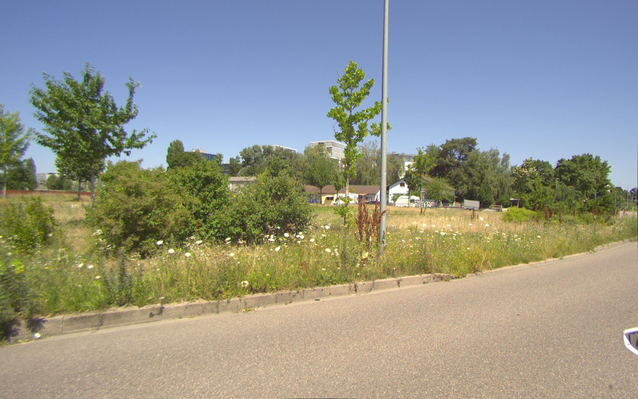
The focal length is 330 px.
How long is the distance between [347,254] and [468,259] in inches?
132

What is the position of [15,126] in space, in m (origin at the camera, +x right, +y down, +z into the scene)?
(-22.34, -5.31, 23.91)

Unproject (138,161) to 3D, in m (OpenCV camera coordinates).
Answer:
(-5.25, -1.12, 9.37)

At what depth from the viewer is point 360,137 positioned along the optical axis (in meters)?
10.6

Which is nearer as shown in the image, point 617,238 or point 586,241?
point 586,241

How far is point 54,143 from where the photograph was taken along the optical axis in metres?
10.1

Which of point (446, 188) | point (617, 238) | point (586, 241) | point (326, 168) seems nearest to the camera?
point (586, 241)

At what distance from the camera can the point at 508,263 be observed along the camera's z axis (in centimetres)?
843

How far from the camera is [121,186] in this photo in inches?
263

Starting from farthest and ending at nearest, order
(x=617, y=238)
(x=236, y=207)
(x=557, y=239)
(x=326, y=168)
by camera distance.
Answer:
(x=326, y=168) → (x=617, y=238) → (x=557, y=239) → (x=236, y=207)

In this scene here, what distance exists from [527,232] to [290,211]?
950 cm

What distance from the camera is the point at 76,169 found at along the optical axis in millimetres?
37553

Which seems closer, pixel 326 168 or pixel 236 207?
pixel 236 207

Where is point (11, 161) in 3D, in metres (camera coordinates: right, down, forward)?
(-23.12, -2.87, 24.40)

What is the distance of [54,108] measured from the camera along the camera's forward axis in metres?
11.2

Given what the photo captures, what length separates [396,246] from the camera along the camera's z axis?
7521mm

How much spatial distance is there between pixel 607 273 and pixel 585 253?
3587 millimetres

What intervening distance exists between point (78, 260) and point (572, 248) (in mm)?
13977

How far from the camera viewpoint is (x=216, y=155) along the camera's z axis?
9067 millimetres

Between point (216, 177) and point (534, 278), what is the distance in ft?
25.0

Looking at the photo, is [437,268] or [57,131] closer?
[437,268]

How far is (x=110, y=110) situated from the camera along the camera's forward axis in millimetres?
11355

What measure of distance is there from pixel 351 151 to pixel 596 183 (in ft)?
237
